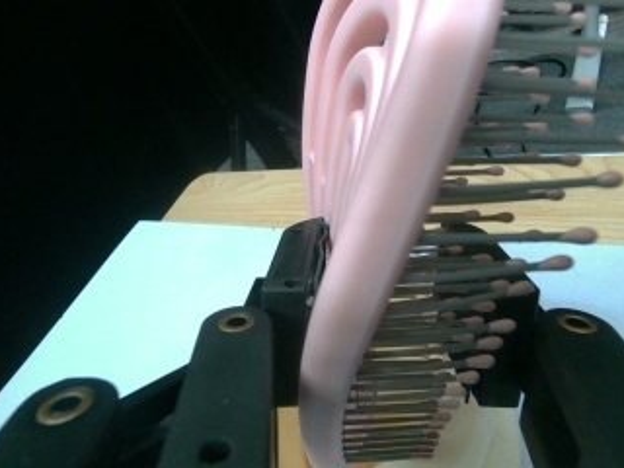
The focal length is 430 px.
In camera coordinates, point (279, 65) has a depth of 131.2 centimetres.
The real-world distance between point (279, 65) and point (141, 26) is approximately 39.3 centimetres.
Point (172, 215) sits 50.1 centimetres from the camera.
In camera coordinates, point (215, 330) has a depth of 7.0 centimetres.
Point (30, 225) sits 101.0 centimetres from the camera.
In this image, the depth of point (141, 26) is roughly 119.1 centimetres.
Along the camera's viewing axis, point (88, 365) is 36.0 centimetres out.
